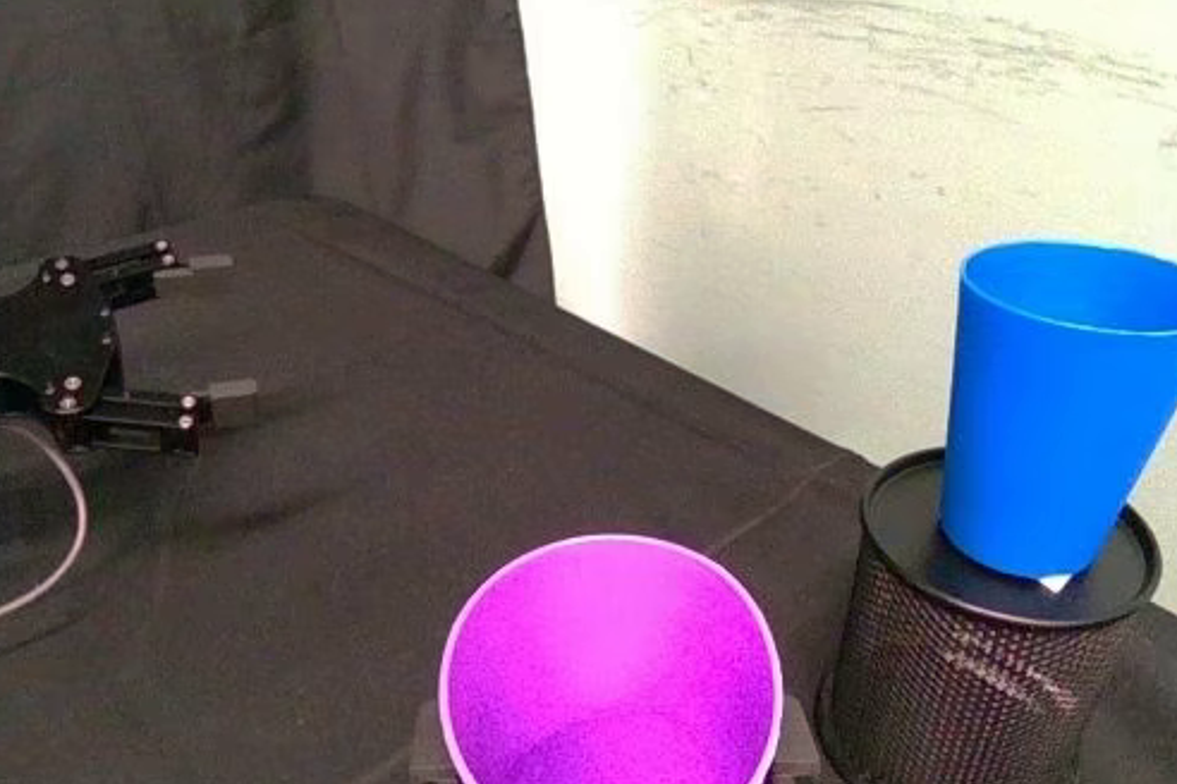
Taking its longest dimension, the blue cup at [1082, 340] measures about 9.3 centimetres.
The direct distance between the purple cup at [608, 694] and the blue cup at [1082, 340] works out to 14.3 centimetres.
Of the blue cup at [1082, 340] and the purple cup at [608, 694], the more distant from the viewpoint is the blue cup.
